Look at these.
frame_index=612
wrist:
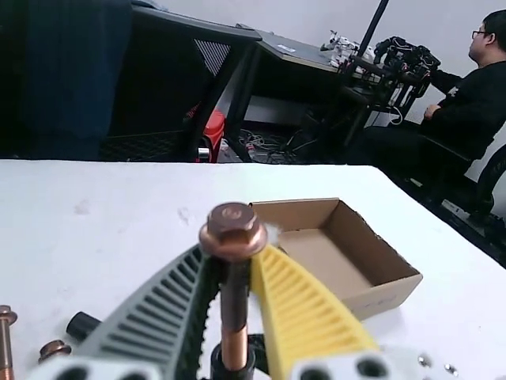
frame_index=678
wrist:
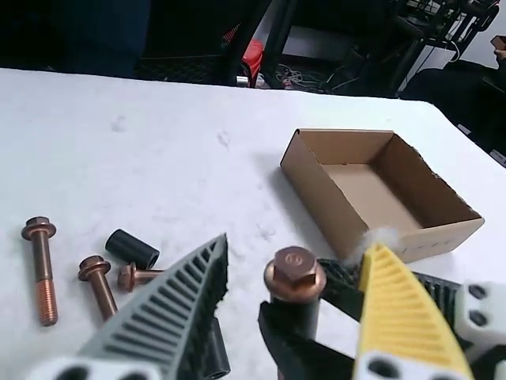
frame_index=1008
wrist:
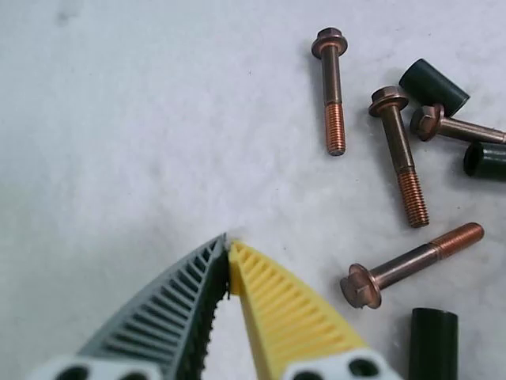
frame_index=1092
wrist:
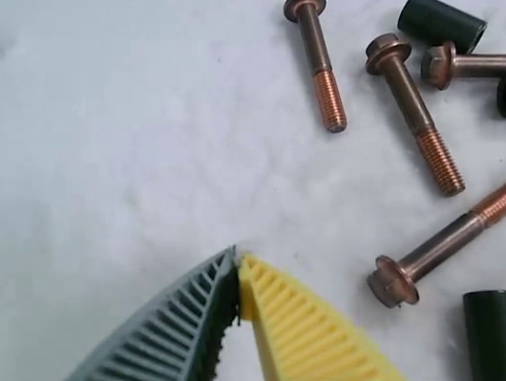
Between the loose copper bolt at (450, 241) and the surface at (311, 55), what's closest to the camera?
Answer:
The closer one is the loose copper bolt at (450, 241).
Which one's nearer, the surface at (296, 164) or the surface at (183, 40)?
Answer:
Closer: the surface at (296, 164)
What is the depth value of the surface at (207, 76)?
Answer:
The surface at (207, 76) sits about 193 millimeters away.
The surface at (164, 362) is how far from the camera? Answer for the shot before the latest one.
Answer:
About 76 millimeters.
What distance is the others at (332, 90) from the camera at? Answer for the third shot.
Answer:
Maybe 183 millimeters.
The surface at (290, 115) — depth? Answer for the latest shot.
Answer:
Roughly 181 millimeters from the viewpoint.
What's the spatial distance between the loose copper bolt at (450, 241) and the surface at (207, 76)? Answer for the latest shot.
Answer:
Best guess: 120 millimeters.
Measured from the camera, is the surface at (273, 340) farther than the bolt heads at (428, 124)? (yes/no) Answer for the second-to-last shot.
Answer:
No
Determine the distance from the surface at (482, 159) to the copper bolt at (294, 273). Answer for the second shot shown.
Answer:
Around 570 millimeters.
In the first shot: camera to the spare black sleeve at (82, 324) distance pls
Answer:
Roughly 252 millimeters.
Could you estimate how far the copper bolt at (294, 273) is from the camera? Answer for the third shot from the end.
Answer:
Roughly 106 millimeters from the viewpoint.
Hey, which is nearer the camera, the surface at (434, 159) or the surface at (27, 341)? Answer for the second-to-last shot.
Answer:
The surface at (27, 341), by the look of it.
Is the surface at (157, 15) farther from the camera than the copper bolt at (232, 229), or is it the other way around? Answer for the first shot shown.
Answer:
I'd go with the surface at (157, 15).
